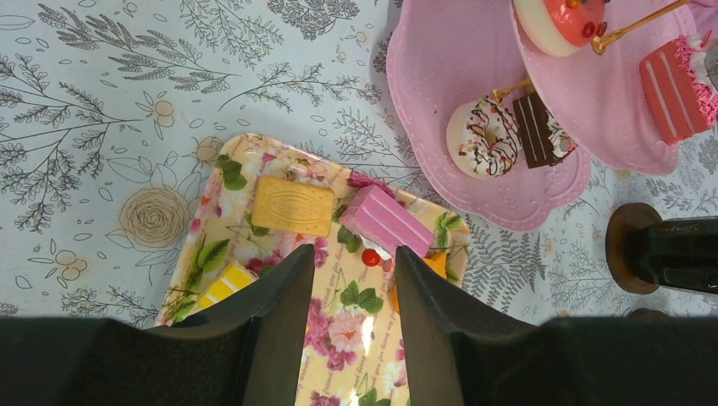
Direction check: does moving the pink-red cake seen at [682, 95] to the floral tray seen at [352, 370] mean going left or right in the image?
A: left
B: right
A
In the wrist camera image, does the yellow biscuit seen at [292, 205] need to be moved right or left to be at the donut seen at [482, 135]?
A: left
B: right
B
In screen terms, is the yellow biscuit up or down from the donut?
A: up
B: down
B
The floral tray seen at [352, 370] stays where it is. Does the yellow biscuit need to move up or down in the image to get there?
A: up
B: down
B
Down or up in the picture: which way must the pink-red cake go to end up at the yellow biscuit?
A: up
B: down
B
